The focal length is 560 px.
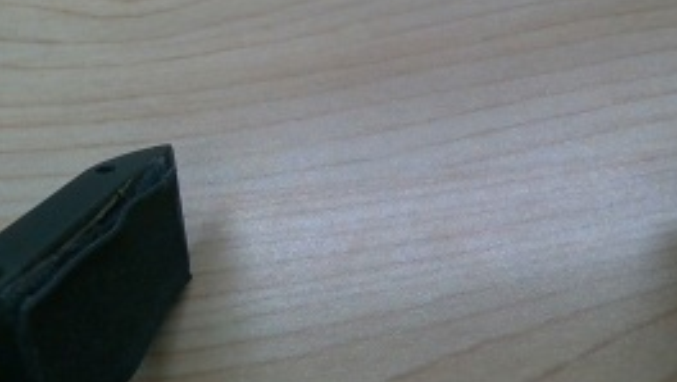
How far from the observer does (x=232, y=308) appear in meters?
0.100

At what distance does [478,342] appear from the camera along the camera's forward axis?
0.305 feet

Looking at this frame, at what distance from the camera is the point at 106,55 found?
12.1cm

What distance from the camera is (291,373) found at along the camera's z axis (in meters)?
0.095

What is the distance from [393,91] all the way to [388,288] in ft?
0.130

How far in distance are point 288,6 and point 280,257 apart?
0.055 metres

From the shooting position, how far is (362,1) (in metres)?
0.119

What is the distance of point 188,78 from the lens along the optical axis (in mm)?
117

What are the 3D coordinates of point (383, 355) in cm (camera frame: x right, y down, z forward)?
(0.8, 2.7, 9.4)

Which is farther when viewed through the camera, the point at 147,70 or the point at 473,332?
the point at 147,70

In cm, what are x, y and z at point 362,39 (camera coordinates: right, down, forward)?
(0.5, -3.2, 11.6)

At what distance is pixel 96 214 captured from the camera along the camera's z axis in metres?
0.070

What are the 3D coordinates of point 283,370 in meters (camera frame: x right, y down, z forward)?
(-0.009, 0.029, 0.095)

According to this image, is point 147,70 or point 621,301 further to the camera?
point 147,70

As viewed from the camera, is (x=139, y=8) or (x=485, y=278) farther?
(x=139, y=8)

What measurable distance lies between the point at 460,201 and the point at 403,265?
1.6cm

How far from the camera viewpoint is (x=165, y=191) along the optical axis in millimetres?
81

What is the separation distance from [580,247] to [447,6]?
0.189 ft

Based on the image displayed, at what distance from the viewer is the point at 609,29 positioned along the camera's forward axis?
0.111 m

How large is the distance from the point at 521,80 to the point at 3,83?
106mm

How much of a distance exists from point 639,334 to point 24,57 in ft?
0.432
